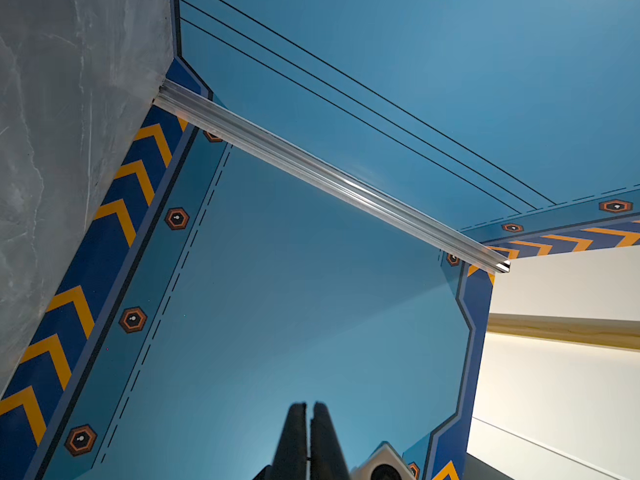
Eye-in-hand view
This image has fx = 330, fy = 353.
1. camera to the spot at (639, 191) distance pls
21.3 in.
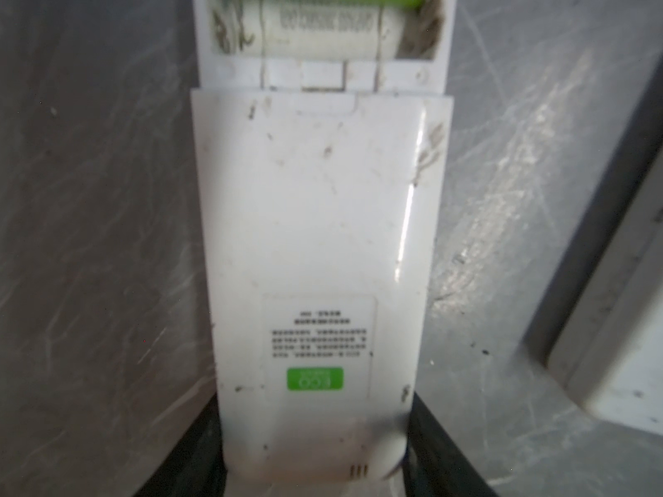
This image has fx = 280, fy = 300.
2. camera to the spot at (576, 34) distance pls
2.7 in.
